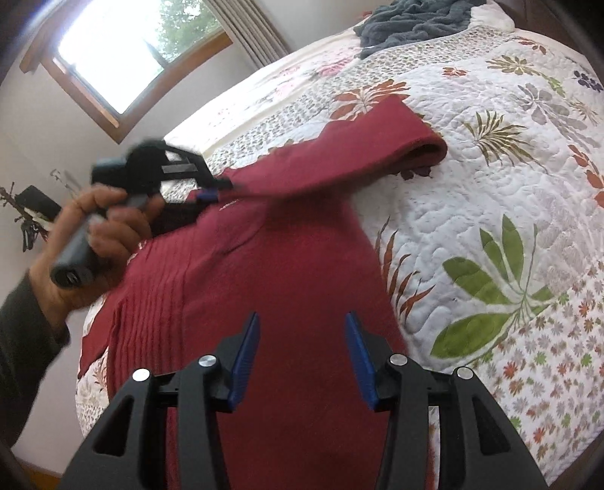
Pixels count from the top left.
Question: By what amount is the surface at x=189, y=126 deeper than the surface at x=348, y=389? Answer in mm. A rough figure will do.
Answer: 876 mm

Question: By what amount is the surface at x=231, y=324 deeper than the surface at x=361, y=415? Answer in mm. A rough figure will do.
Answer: 94 mm

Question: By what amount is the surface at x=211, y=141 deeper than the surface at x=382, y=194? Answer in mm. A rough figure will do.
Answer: 465 mm

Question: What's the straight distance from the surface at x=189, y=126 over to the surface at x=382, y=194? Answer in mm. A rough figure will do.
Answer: 1246 mm

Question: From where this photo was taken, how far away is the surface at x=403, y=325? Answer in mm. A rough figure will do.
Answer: 160 mm

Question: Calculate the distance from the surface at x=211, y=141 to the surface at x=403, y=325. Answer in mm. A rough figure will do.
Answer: 795 mm

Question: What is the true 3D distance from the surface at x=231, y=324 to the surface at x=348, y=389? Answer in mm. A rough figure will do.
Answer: 134 mm

